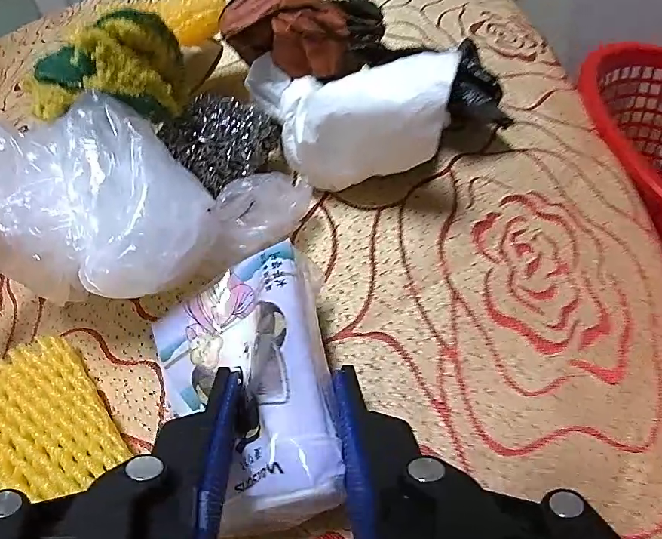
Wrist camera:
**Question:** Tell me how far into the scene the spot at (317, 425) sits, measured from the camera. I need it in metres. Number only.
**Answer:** 0.106

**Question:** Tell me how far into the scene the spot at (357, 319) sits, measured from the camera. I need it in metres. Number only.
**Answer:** 0.155

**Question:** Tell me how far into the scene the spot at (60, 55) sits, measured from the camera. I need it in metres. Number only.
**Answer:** 0.135

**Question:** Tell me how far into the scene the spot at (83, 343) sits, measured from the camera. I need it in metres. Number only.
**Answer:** 0.163

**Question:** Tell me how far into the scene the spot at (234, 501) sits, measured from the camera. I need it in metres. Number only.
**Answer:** 0.100

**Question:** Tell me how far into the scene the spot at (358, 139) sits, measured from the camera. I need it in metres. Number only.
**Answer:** 0.151

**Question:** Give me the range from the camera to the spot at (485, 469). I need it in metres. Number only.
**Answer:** 0.120

